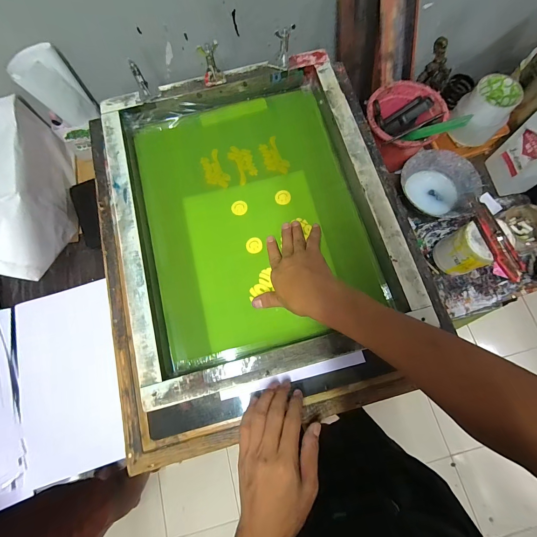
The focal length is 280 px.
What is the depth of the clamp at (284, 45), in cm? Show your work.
Endpoints: (292, 23), (282, 67)
Actual size ~ 7.7 cm
Size in pixels = sqrt((292 - 282)**2 + (67 - 23)**2) = 45 px
Distance = focal length * actual size / size in pixels = 280 * 7.7 / 45 = 47.9 cm
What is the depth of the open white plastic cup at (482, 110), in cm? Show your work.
Endpoints: (453, 141), (515, 80)
Actual size ~ 17.8 cm
Size in pixels = sqrt((515 - 453)**2 + (141 - 80)**2) = 87 px
Distance = focal length * actual size / size in pixels = 280 * 17.8 / 87 = 57.3 cm
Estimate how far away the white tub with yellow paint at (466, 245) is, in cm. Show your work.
Endpoints: (436, 267), (484, 241)
Actual size ~ 10.3 cm
Size in pixels = sqrt((484 - 436)**2 + (267 - 241)**2) = 55 px
Distance = focal length * actual size / size in pixels = 280 * 10.3 / 55 = 52.4 cm
